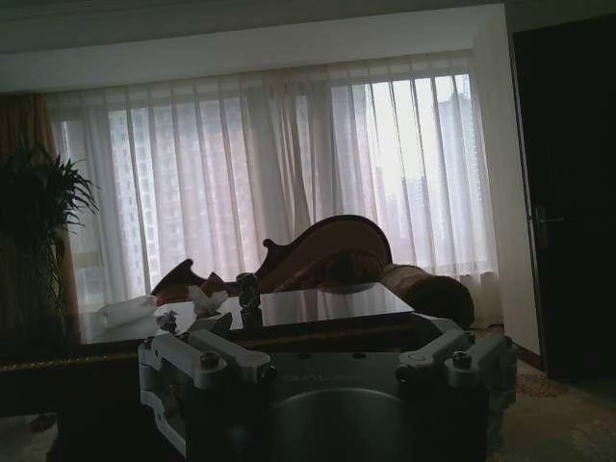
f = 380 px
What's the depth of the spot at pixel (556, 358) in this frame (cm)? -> 212.0 cm
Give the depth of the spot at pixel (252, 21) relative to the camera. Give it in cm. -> 215.3 cm
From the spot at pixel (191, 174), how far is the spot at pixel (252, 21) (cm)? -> 132.0 cm
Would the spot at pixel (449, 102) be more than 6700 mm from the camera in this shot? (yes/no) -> no
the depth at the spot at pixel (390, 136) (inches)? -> 120.1 in
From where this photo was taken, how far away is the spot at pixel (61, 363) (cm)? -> 83.4 cm
